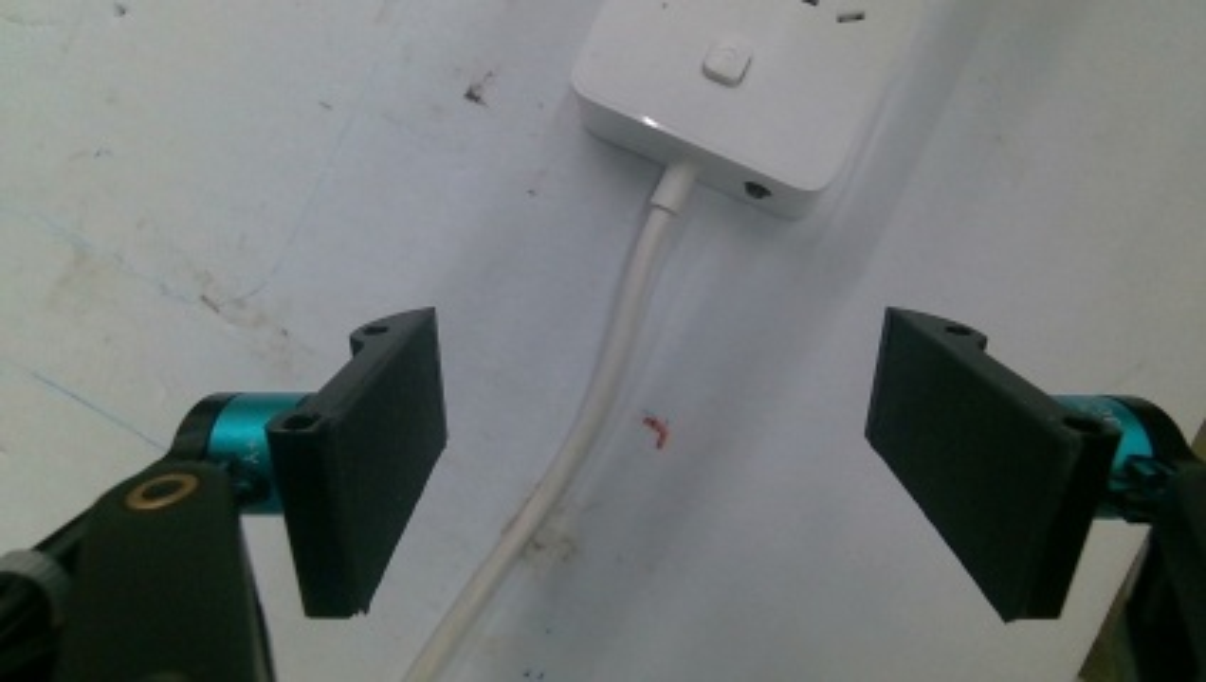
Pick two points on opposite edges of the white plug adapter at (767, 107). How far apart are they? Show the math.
Actual size ≈ 8.6 cm
Opposite edges: (581, 107), (871, 107)
Apparent size = 871 - 581 = 290 px
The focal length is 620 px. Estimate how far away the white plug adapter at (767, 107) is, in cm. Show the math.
Depth = focal length × actual size / apparent size = 620 × 8.6 / 290 = 18.4 cm
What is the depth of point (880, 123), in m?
0.204
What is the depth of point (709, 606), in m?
0.200
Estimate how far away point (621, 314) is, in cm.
20.8
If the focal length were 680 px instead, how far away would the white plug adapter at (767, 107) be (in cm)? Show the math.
Depth = focal length × actual size / apparent size = 680 × 8.6 / 290 = 20.2 cm
